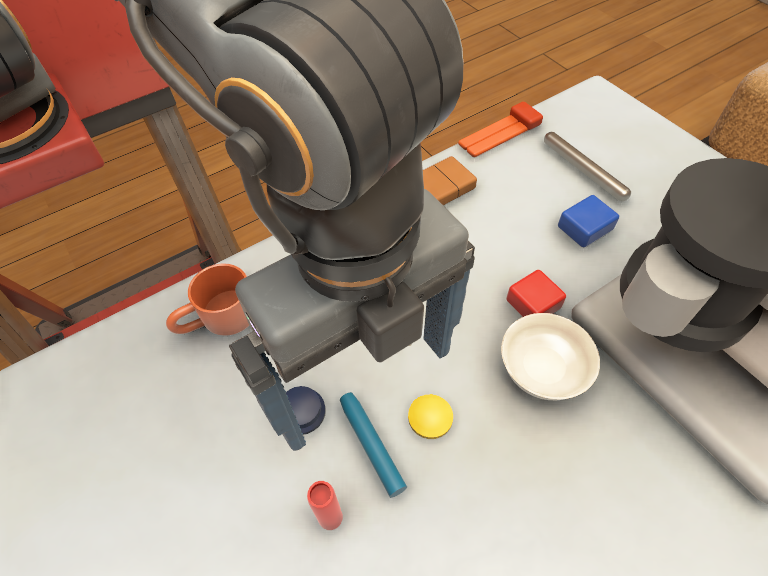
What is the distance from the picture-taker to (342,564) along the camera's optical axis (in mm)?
506

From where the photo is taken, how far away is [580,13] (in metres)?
2.460

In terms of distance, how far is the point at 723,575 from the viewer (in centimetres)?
49.5

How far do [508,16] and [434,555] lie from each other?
249.4cm

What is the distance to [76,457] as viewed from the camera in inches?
22.37

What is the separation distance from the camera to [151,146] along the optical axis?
2.003 metres

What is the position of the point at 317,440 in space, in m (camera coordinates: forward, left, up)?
(0.573, 0.070, -0.160)

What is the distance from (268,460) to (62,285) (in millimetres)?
1394

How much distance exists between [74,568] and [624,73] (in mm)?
2387

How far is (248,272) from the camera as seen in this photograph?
0.701 meters

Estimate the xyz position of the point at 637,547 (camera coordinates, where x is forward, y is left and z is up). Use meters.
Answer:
(0.509, -0.236, -0.242)

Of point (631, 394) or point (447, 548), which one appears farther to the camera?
point (631, 394)

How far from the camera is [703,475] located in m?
0.545

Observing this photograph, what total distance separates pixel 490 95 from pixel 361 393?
5.955ft

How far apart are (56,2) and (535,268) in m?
0.692

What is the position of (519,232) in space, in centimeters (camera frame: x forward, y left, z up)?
(73.0, -18.1, 7.4)

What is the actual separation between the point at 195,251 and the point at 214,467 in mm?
1009

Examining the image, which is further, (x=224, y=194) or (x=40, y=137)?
(x=224, y=194)

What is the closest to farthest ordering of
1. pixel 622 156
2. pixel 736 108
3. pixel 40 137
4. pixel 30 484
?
pixel 30 484 → pixel 40 137 → pixel 622 156 → pixel 736 108

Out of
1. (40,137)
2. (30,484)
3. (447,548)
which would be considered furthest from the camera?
(40,137)

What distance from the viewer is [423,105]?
0.197 meters

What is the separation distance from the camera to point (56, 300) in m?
1.619

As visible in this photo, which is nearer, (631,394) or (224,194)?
(631,394)
